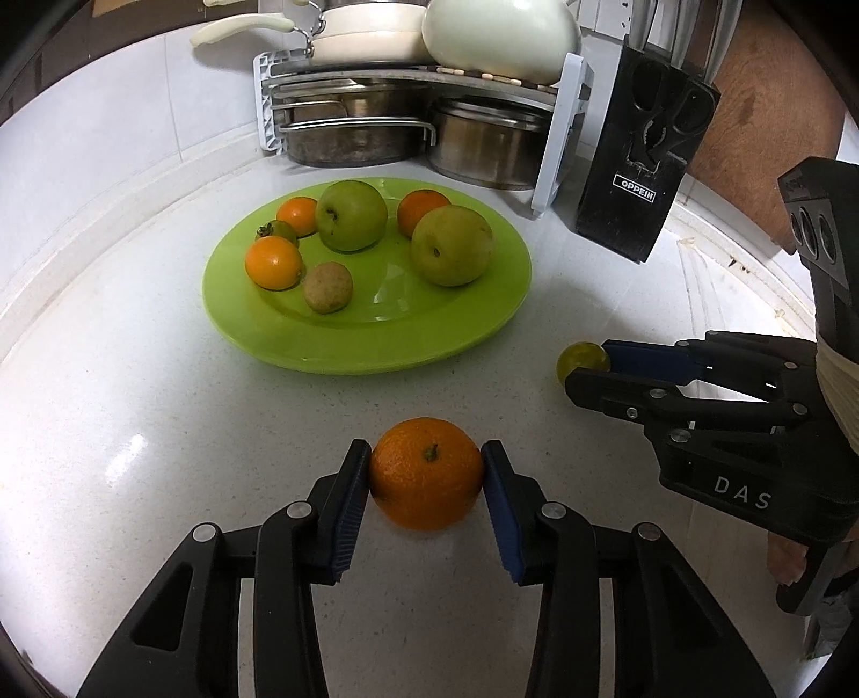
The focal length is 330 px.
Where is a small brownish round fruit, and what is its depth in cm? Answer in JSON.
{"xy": [327, 286], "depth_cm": 16.8}
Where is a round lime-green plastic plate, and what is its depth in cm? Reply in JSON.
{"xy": [483, 321], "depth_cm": 16.9}
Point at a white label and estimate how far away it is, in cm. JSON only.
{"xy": [634, 188], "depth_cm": 22.3}
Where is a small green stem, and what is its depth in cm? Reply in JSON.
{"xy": [432, 453], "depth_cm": 10.0}
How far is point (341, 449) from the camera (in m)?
0.139
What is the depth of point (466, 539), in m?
0.119
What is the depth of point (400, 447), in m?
0.104
